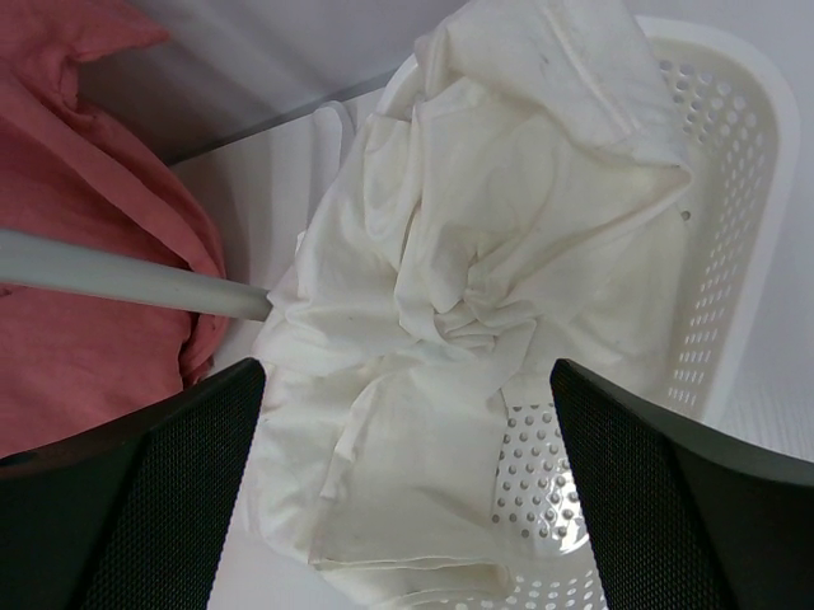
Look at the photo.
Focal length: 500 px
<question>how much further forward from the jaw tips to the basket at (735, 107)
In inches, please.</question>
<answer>About 6.6 inches.</answer>
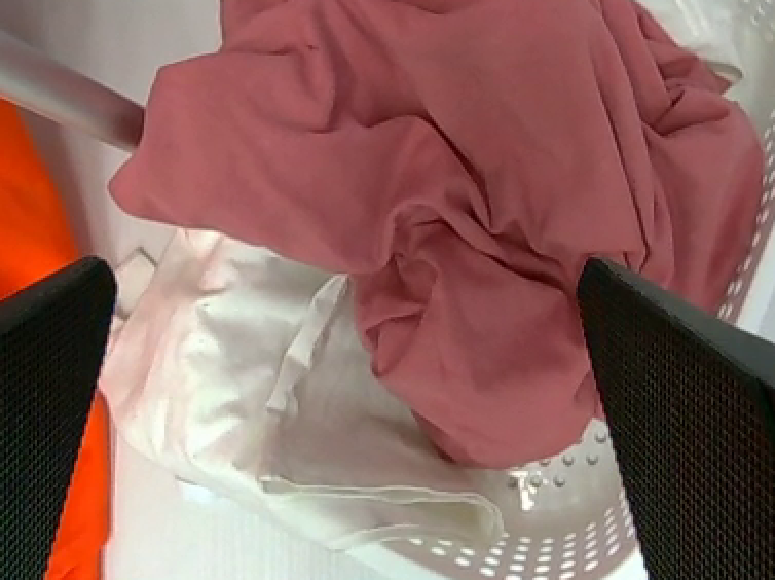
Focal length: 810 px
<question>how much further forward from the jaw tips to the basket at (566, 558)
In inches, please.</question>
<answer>About 0.4 inches.</answer>
